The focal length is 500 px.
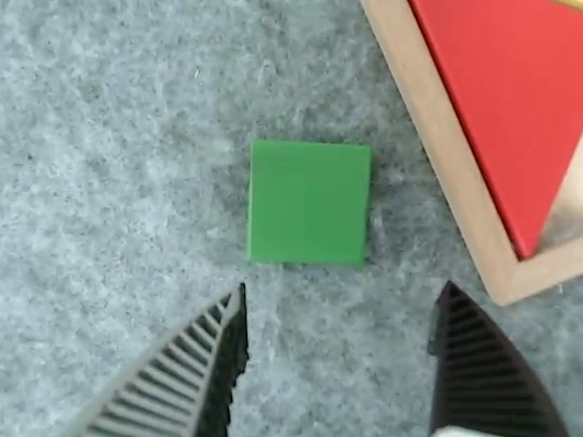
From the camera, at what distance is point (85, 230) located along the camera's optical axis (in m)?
0.147

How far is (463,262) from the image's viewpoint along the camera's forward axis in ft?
0.472

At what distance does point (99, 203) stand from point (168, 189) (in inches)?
0.81

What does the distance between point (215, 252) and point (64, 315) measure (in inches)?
1.96

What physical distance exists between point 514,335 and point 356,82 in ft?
0.284

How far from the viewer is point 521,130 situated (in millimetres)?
132

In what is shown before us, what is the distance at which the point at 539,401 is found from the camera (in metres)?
0.086

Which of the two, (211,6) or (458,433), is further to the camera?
(211,6)

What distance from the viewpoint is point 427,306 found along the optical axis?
14.6 cm

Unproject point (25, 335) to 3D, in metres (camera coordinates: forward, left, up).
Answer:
(0.152, 0.080, -0.035)

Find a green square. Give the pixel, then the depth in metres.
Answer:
(309, 203), 0.135 metres

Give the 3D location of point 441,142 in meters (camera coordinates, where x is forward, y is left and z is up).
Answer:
(0.135, -0.040, 0.020)

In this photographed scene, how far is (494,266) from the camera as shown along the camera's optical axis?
0.138m

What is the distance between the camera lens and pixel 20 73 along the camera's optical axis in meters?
0.143

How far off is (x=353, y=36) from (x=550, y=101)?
55mm

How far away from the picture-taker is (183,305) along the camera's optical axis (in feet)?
0.487
